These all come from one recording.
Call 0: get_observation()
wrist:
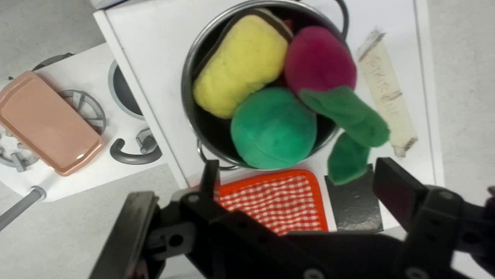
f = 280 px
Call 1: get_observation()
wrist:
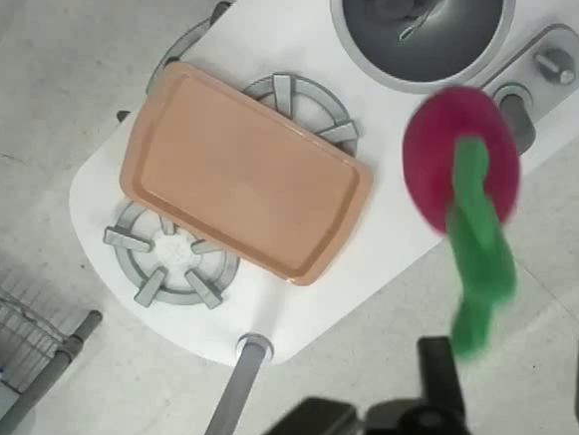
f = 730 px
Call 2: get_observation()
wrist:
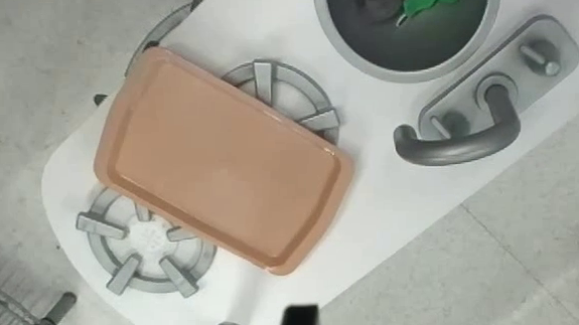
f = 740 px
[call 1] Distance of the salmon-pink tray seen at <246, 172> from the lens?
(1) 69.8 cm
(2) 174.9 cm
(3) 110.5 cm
(1) 69.8 cm

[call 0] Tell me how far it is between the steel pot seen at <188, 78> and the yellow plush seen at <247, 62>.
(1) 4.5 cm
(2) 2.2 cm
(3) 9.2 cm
(1) 4.5 cm

